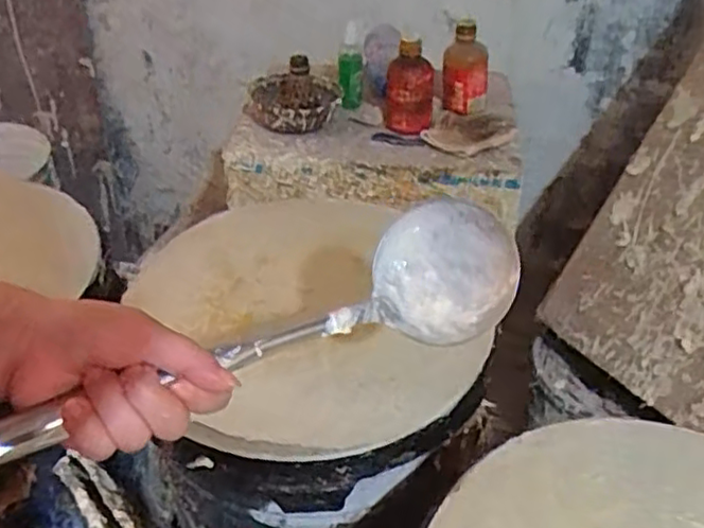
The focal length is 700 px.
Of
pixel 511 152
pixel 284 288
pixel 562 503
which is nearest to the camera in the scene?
pixel 562 503

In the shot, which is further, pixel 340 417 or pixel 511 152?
pixel 511 152

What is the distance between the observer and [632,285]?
1.236 meters

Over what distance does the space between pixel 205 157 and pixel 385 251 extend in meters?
1.421

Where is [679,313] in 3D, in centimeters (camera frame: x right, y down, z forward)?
(53.0, 8.0, 115.2)

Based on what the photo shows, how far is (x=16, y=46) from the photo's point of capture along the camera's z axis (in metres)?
1.636

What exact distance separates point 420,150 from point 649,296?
50.9 centimetres

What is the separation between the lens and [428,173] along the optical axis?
989 mm

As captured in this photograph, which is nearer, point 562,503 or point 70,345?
point 70,345

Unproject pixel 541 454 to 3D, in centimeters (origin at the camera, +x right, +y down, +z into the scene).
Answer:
(15.8, 15.9, 58.9)

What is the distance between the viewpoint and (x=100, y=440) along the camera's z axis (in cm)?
34.5

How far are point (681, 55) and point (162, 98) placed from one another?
48.68 inches

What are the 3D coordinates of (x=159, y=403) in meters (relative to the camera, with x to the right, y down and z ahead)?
(-0.097, 0.070, 0.353)

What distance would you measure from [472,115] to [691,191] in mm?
405

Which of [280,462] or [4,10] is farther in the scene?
[4,10]

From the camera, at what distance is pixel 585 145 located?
1628 millimetres

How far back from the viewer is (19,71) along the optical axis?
1.669 m

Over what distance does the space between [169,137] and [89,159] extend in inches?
8.23

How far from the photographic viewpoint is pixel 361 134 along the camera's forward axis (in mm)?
1055

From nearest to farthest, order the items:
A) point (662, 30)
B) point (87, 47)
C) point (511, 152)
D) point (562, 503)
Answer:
point (562, 503) < point (511, 152) < point (662, 30) < point (87, 47)

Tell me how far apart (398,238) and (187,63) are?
4.462 feet

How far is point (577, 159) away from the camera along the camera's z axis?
5.467 feet

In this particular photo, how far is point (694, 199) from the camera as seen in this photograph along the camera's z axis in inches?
46.20
